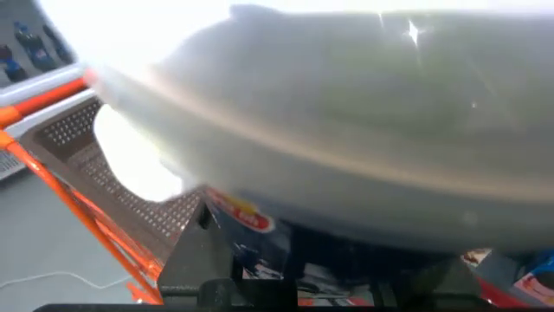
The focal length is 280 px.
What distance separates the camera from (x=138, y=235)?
43.2 centimetres

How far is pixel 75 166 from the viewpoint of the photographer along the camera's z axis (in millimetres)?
552

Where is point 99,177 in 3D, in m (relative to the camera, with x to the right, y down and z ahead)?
(-0.334, 0.032, 0.537)

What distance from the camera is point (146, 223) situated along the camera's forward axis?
0.47 m

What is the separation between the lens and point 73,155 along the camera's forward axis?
570 mm

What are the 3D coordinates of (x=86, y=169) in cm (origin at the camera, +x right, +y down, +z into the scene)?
(-36.8, 1.7, 55.1)

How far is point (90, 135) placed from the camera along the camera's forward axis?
22.89 inches

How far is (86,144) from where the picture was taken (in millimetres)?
585

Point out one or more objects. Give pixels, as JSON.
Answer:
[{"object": "white lid", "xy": [347, 121]}]

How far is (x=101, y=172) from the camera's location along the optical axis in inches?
21.40

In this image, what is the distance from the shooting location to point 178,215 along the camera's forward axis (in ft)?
1.58
